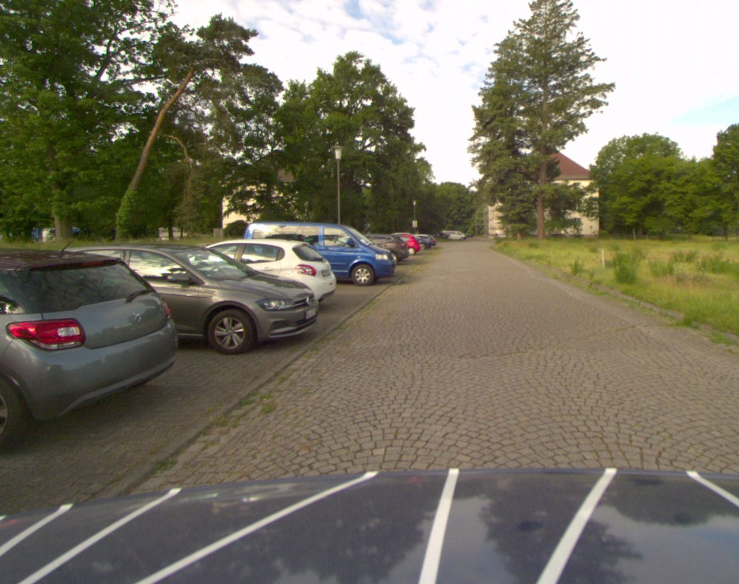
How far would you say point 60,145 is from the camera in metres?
40.7

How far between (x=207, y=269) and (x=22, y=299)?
10.8 feet

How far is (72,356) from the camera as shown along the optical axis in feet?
13.6

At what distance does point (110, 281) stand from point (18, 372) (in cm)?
123

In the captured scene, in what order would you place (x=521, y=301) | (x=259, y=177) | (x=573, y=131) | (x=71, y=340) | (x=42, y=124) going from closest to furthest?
(x=71, y=340)
(x=521, y=301)
(x=42, y=124)
(x=573, y=131)
(x=259, y=177)

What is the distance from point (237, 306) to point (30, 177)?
41.5 m

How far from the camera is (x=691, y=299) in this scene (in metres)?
8.64

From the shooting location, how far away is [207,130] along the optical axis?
4118cm

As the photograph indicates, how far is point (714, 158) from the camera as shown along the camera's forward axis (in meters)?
37.1

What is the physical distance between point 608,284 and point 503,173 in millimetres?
40629

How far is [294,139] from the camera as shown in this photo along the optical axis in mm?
65121

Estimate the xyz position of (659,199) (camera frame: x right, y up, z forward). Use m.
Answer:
(35.46, 11.03, 50.42)

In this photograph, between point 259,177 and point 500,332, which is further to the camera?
point 259,177

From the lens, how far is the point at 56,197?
38.0 metres

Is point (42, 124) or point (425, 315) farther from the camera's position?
point (42, 124)

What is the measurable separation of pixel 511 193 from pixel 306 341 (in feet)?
162

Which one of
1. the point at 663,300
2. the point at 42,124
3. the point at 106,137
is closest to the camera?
the point at 663,300

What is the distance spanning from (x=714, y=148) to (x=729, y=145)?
4.78 ft

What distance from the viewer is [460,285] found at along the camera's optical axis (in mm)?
14515

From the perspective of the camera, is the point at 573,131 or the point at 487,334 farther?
the point at 573,131

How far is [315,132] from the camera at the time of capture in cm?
6599

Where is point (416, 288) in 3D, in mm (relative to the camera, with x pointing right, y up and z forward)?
(1571, 120, 14348)

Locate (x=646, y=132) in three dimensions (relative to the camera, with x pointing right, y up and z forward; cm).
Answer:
(4468, 2533, 6577)
